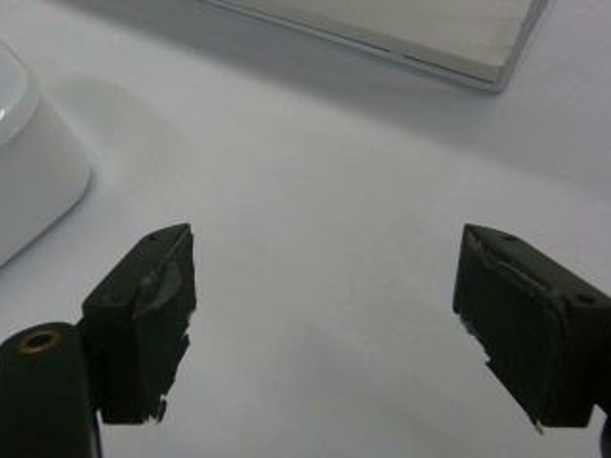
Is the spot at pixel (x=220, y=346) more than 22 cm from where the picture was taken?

no

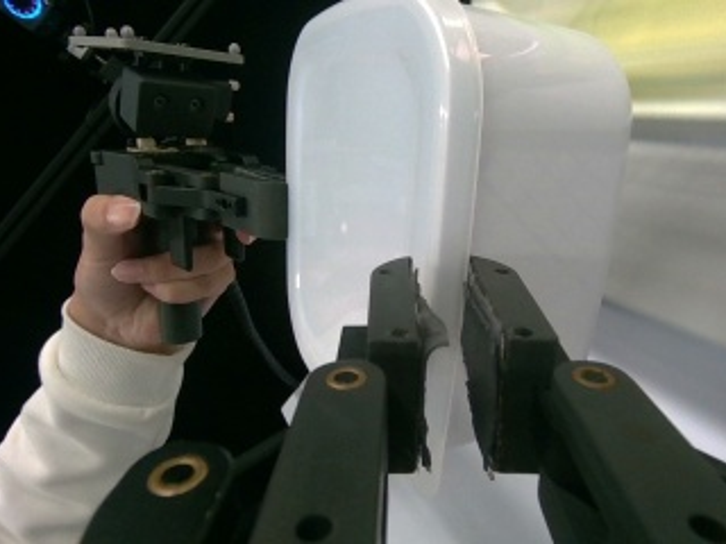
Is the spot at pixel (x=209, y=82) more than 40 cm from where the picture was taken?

no

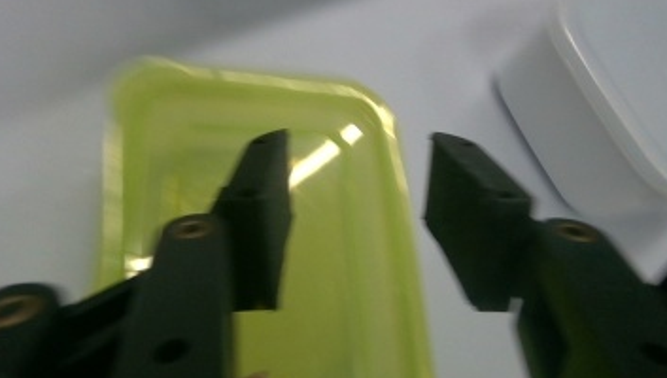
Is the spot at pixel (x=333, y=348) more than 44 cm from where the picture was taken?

no

